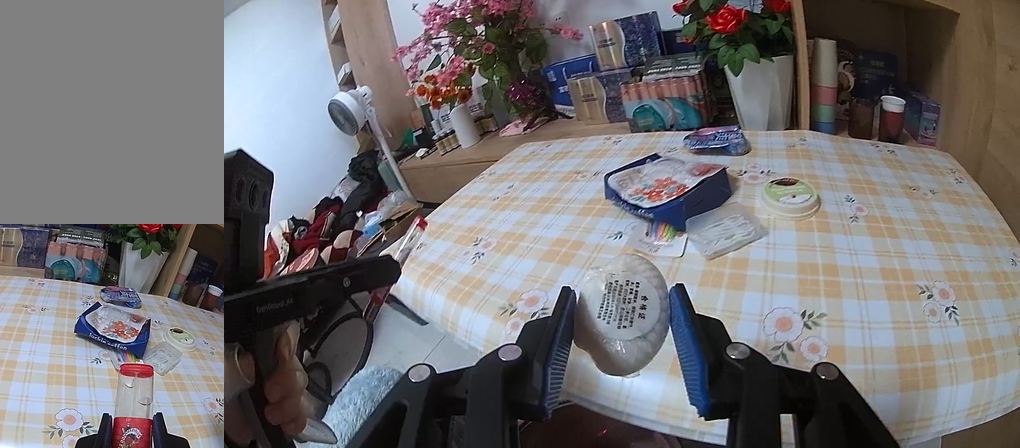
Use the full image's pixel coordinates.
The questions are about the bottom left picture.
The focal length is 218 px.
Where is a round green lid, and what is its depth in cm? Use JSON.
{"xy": [180, 339], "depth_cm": 52.2}
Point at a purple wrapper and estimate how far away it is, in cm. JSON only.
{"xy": [121, 295], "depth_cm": 61.7}
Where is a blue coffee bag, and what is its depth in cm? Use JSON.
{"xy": [113, 331], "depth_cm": 42.2}
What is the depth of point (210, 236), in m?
0.926
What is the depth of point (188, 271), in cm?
75.9
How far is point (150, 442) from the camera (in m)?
0.115
